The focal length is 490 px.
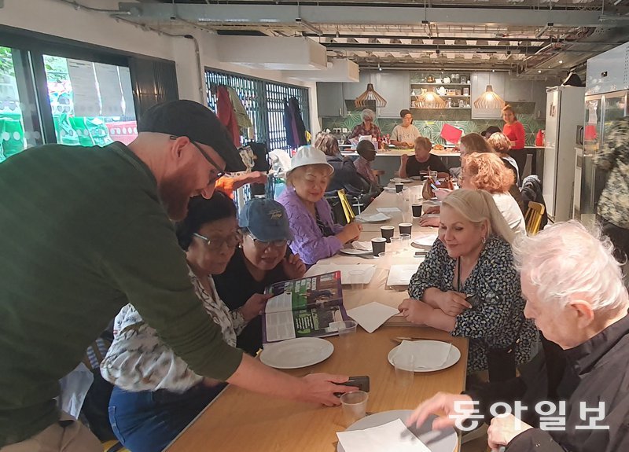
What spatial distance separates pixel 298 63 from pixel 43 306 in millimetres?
5703

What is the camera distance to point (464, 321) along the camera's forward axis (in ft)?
5.85

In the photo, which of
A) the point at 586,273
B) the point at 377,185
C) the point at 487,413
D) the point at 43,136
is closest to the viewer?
the point at 586,273

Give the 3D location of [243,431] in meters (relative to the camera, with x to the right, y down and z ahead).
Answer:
(-0.19, 0.56, 1.32)

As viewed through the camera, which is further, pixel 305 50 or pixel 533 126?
pixel 533 126

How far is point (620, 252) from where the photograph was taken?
2814 mm

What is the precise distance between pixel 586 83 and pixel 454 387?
5726 millimetres

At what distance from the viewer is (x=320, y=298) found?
2.03 m

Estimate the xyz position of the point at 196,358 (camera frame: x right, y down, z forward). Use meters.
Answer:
(-0.28, 0.31, 1.15)

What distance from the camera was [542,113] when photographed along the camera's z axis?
11570 millimetres

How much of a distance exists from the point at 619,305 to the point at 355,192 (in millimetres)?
5020

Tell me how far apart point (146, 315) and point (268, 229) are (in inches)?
44.2

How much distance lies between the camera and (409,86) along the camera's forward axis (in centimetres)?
1187

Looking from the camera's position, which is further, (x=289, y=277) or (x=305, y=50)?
(x=305, y=50)

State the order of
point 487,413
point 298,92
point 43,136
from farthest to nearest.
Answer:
point 298,92 > point 43,136 > point 487,413

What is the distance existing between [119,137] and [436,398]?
12.8 ft

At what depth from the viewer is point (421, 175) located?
641cm

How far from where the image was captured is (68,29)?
11.6 feet

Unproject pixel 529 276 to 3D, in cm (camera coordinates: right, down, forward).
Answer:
(56, 13, 127)

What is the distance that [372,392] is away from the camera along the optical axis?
4.77 feet

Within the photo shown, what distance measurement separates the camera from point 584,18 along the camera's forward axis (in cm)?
458

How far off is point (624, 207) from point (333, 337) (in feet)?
7.16
